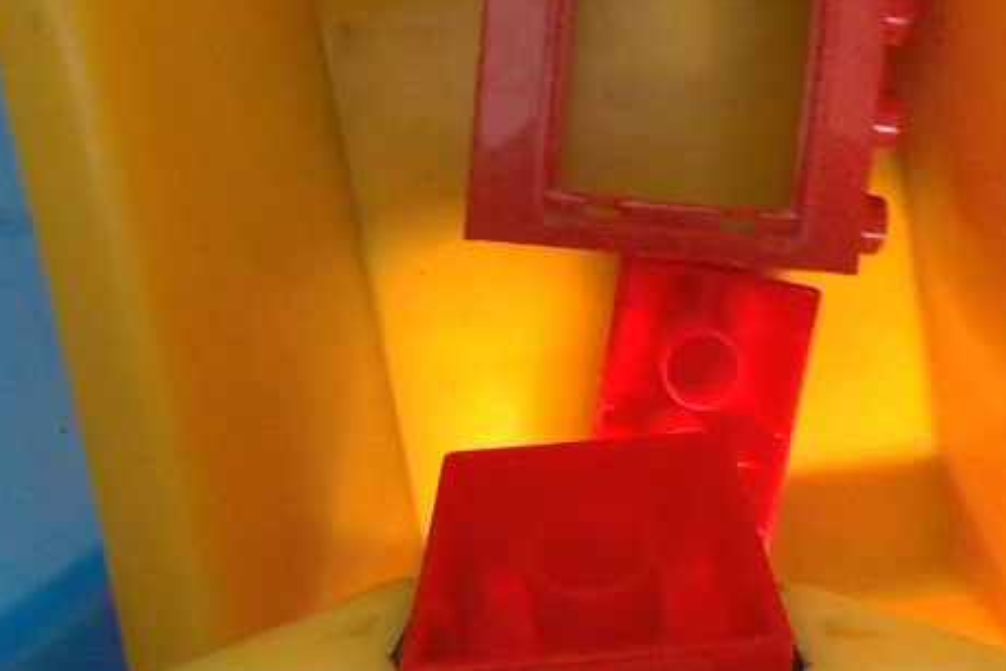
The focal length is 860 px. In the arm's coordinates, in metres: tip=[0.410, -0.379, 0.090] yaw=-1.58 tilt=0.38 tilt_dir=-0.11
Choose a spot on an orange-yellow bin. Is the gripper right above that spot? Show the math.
Orange-yellow bin: pixel (205, 223)
Where the gripper would land: (602, 625)
Error right in the image ≈ -0.043 m
Error up in the image ≈ 0.045 m
Image right, in the arm's axes = (cos(yaw), sin(yaw)) = (cos(-1.58), sin(-1.58)) = (-0.009, -1.000)
Image up, in the arm's axes = (-sin(yaw), cos(yaw)) = (1.000, -0.009)
Move = error right × image right + error up × image up = -0.043 × (-0.009, -1.000) + 0.045 × (1.000, -0.009) = (0.045, 0.043) m
Target = tip + move = (0.410, -0.379) + (0.045, 0.043) = (0.455, -0.336) m
Distance to move = √(0.045² + 0.043²) = 0.062 m
Lined up (within 0.02 m)? 0.062 ≥ 0.02, so no
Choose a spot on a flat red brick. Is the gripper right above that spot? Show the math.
Flat red brick: pixel (707, 366)
Where the gripper would land: (602, 625)
Error right in the image ≈ 0.019 m
Error up in the image ≈ 0.022 m
Image right, in the arm's axes = (cos(yaw), sin(yaw)) = (cos(-1.58), sin(-1.58)) = (-0.009, -1.000)
Image up, in the arm's axes = (-sin(yaw), cos(yaw)) = (1.000, -0.009)
Move = error right × image right + error up × image up = 0.019 × (-0.009, -1.000) + 0.022 × (1.000, -0.009) = (0.022, -0.019) m
Target = tip + move = (0.410, -0.379) + (0.022, -0.019) = (0.432, -0.398) m
Distance to move = √(0.022² + (-0.019)²) = 0.029 m
Lined up (within 0.02 m)? 0.029 ≥ 0.02, so no
